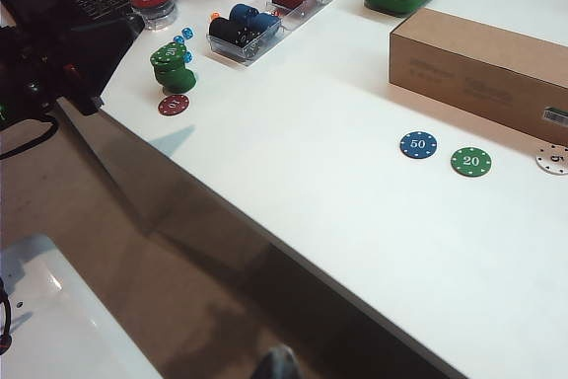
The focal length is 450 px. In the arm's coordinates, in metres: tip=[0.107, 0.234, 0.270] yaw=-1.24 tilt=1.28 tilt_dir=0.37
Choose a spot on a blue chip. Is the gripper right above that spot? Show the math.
Blue chip: at (419, 145)
Where the gripper would land: below the picture
Gap right in the picture ~ 0.076 m
Gap up in the picture ~ 0.309 m
Picture right, in the arm's axes = (cos(yaw), sin(yaw)) = (cos(-1.24), sin(-1.24)) = (0.325, -0.946)
Picture up, in the arm's axes = (-sin(yaw), cos(yaw)) = (0.946, 0.325)
Move = gap right * picture right + gap up * picture up = 0.076 * (0.325, -0.946) + 0.309 * (0.946, 0.325) = (0.317, 0.029) m
Goal = tip + move = (0.107, 0.234) + (0.317, 0.029) = (0.424, 0.263) m
Length of the move = sqrt(0.317**2 + 0.029**2) = 0.318 m
Lined up (within 0.02 m)? 0.318 >= 0.02, so no
